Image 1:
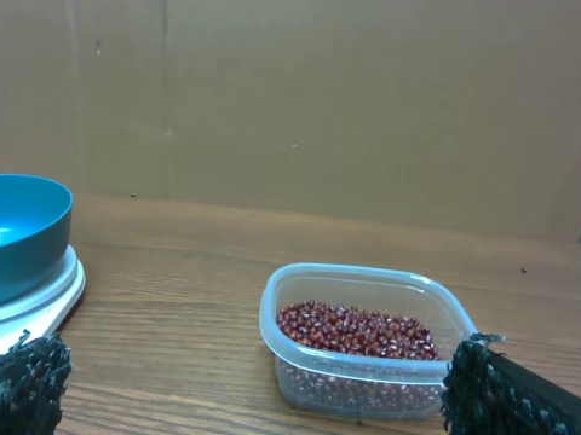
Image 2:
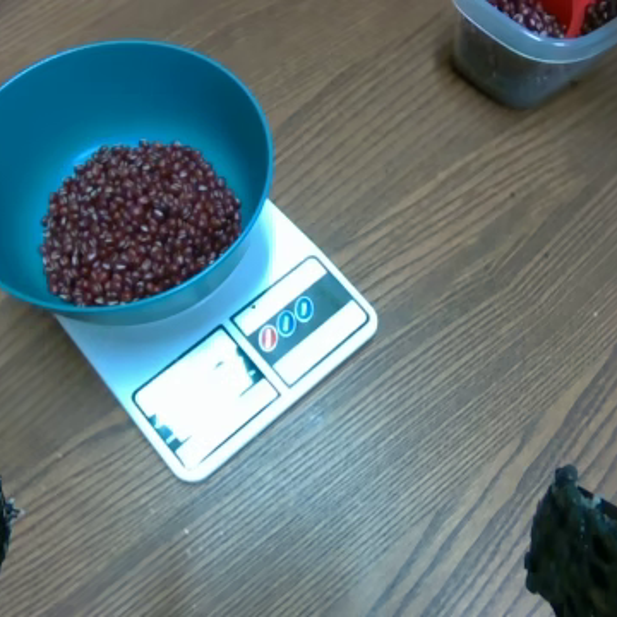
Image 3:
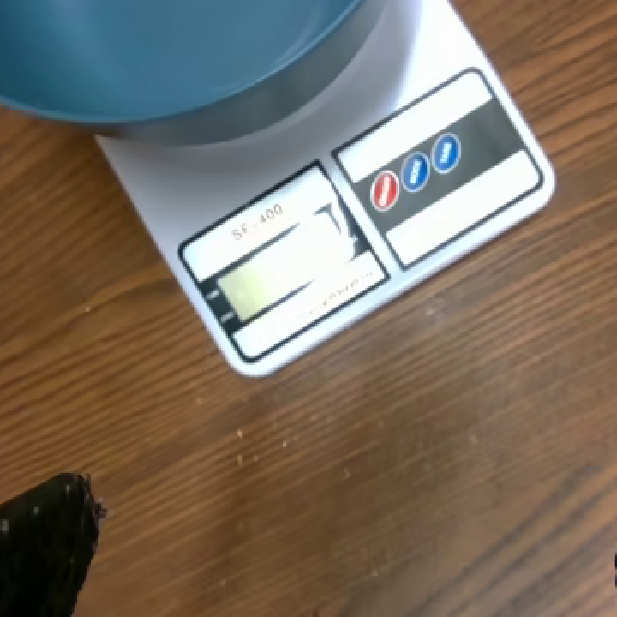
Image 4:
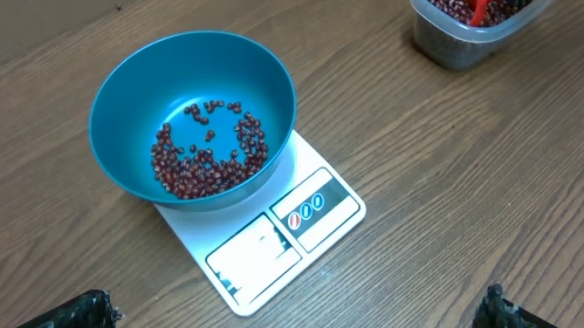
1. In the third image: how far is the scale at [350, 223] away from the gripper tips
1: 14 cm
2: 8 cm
1
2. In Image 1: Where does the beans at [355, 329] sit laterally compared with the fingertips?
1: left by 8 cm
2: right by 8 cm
2
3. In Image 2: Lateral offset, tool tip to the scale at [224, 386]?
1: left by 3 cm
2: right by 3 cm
1
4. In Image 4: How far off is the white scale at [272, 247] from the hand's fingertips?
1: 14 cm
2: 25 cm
2
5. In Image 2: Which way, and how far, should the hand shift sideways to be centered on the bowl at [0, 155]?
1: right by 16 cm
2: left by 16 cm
2
